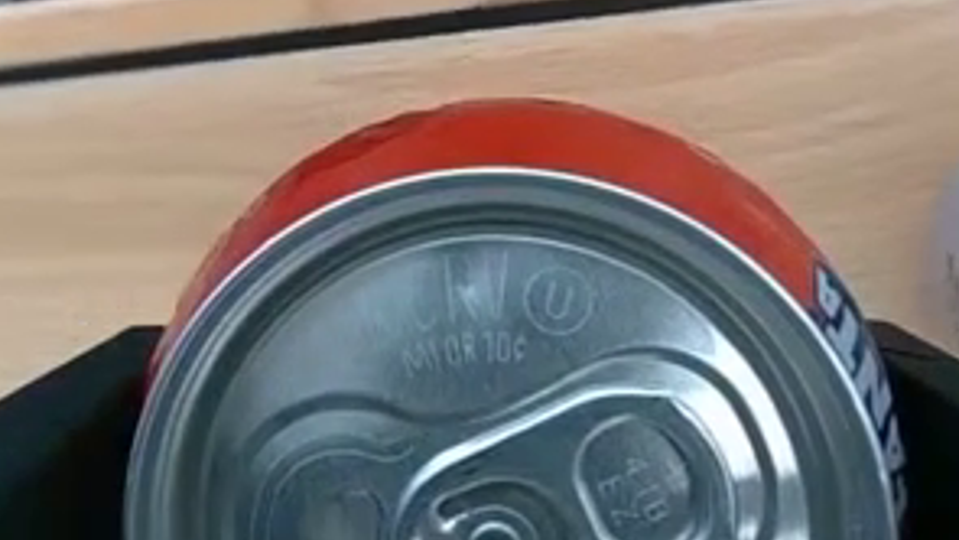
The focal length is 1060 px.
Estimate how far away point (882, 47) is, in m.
0.186
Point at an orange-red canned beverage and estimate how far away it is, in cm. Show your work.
Pixel: (508, 473)
Edges: (134, 447), (898, 447)
Size in the image = 898 − 134 = 764 px
Real size ≈ 5.7 cm
Depth = focal length × real size ÷ size in the image = 1060 × 5.7 ÷ 764 = 7.9 cm
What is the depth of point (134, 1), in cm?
34.4
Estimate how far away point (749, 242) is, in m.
0.080
